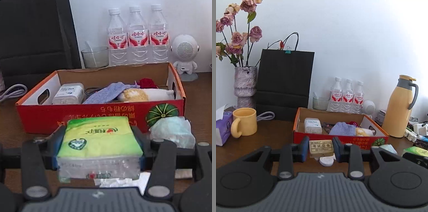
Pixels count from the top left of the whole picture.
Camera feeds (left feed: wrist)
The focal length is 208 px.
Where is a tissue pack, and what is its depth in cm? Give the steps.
Position in the image: (99, 139)
Edges: (59, 149), (140, 147)
Size in the image = √((140 - 59)² + (149 - 147)²) = 81 px
Actual size ≈ 4.3 cm
Depth = focal length × actual size / size in the image = 208 × 4.3 / 81 = 11.0 cm
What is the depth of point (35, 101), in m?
0.477
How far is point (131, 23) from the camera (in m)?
0.604
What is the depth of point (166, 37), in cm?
57.9
